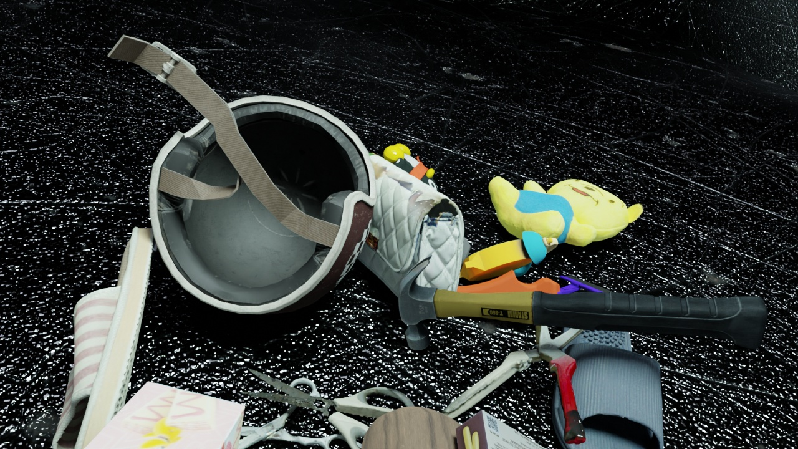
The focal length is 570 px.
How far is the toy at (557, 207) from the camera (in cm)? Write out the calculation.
Opposite edges: (488, 192), (641, 213)
Physical size ≈ 23.6 cm
Apparent size = √((641 - 488)² + (213 - 192)²) = 154 px
Depth = focal length × physical size / apparent size = 570 × 23.6 / 154 = 87.4 cm
